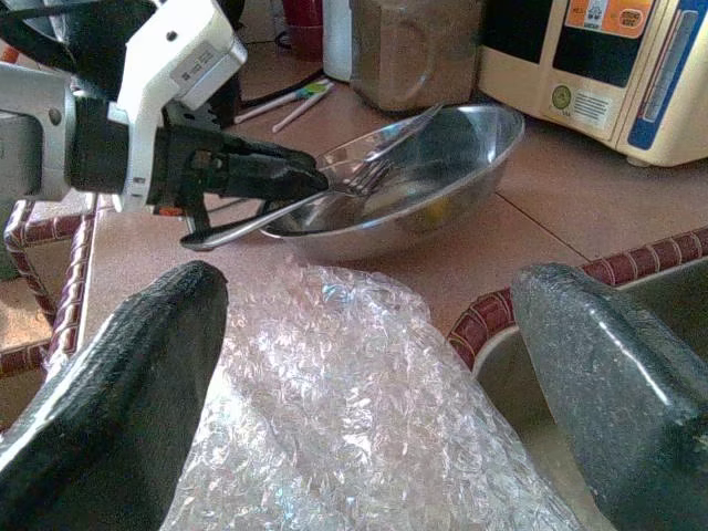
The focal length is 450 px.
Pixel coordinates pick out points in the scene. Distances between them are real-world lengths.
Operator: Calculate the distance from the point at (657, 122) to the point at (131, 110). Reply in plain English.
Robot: The point at (657, 122) and the point at (131, 110) are 339 millimetres apart.
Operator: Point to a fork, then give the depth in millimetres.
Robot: (360, 183), 316 millimetres
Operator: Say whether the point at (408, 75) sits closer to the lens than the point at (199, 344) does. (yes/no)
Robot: No.
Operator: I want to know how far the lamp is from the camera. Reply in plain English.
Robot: I can't tell, because I don't see any lamp.
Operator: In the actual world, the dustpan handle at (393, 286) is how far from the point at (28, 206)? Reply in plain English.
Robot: I'd need a view that shows the dustpan handle, and this one doesn't.
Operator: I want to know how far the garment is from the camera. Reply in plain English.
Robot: This photo doesn't show any garment.
